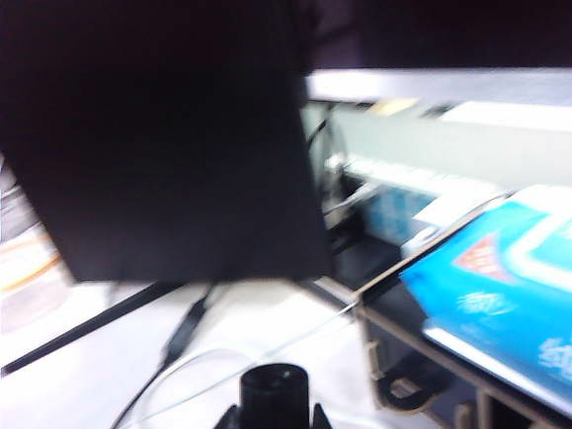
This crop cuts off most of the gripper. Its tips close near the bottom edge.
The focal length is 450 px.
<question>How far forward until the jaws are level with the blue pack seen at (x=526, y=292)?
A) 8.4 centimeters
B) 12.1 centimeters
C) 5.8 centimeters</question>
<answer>B) 12.1 centimeters</answer>
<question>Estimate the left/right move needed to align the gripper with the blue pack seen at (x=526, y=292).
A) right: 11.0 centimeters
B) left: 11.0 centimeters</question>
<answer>A) right: 11.0 centimeters</answer>
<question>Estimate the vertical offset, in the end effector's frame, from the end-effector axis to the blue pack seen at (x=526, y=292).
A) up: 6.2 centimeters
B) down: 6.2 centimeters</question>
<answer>B) down: 6.2 centimeters</answer>
